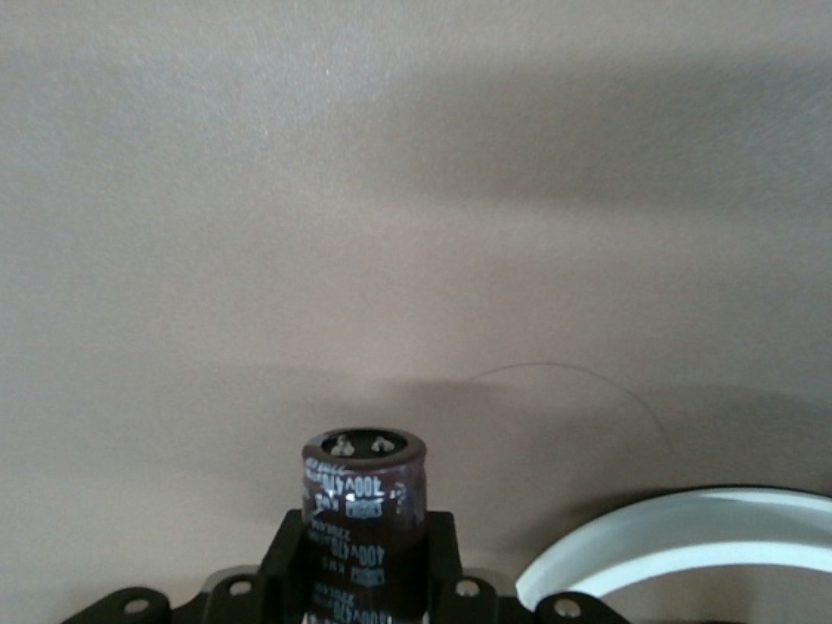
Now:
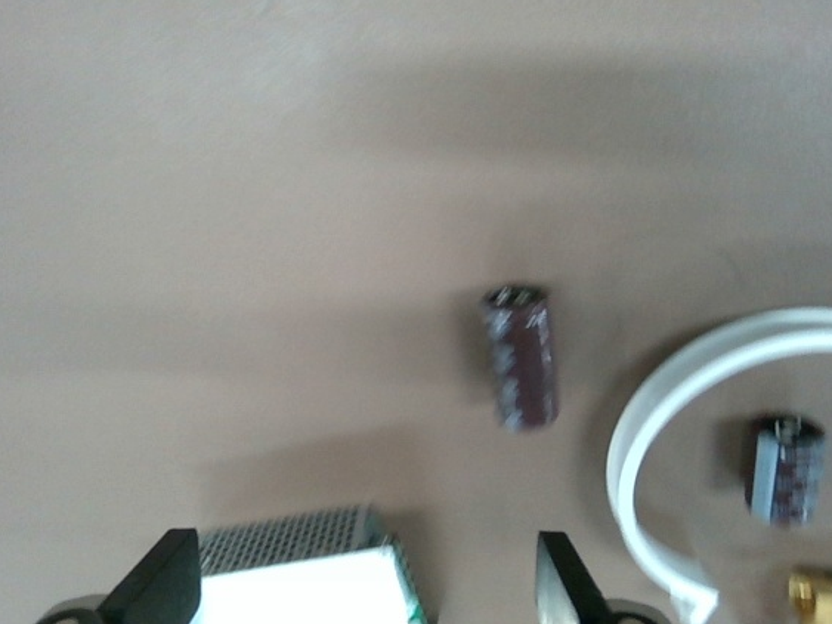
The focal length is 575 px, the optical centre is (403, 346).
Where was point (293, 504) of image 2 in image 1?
out of view
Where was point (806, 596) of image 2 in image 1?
out of view
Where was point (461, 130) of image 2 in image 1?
[257, 211]
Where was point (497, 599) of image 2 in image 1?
out of view
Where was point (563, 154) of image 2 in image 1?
[399, 251]
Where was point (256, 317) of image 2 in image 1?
[30, 429]
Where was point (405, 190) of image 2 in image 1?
[192, 286]
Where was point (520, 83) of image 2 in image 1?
[331, 150]
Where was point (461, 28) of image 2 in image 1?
[244, 72]
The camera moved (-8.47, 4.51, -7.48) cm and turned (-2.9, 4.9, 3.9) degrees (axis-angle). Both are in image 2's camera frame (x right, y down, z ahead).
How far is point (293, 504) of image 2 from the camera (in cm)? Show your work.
Same point in image 1: out of view, so can't triangulate
Depth ≈ 32.4 cm
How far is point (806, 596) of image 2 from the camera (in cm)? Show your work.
Same point in image 1: out of view, so can't triangulate
Depth ≈ 31.3 cm
